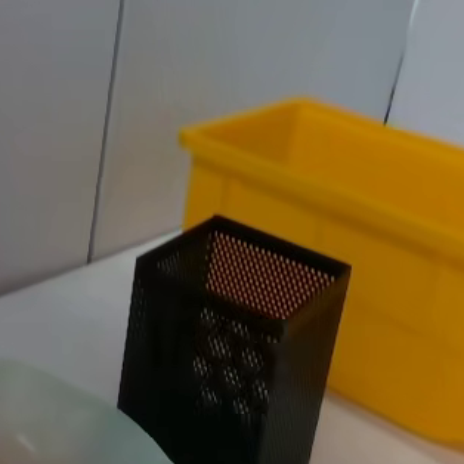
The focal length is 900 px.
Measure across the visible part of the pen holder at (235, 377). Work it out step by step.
True span ≈ 9.6 cm
Edge pixels: (125, 342), (326, 387)
Span in the image = √((326 − 125)² + (387 − 342)²) = 206 px
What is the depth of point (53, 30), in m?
0.52
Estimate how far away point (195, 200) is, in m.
0.52
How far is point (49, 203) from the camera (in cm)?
56.1
